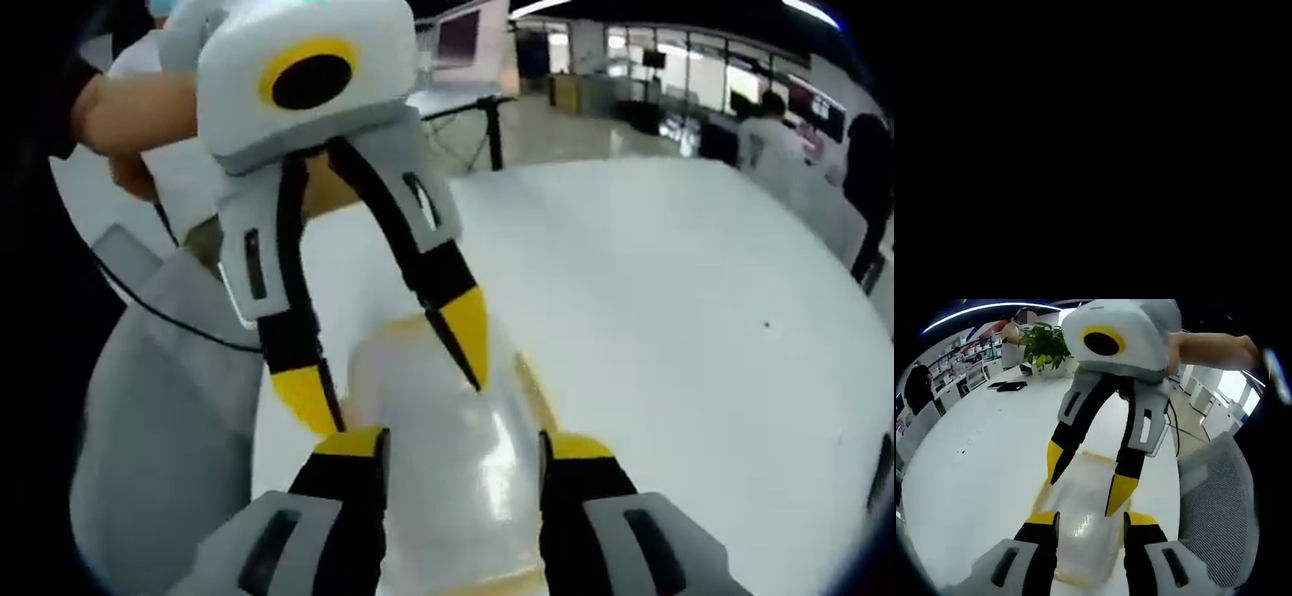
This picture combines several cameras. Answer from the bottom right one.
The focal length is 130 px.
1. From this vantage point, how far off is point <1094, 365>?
Roughly 9.6 cm from the viewpoint.
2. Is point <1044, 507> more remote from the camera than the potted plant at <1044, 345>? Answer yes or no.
no
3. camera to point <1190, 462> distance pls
I'd say 27.9 cm.
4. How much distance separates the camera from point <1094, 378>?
11.0 cm, roughly.
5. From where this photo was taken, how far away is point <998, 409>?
38.4 cm.
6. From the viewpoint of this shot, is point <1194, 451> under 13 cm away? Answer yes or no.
no
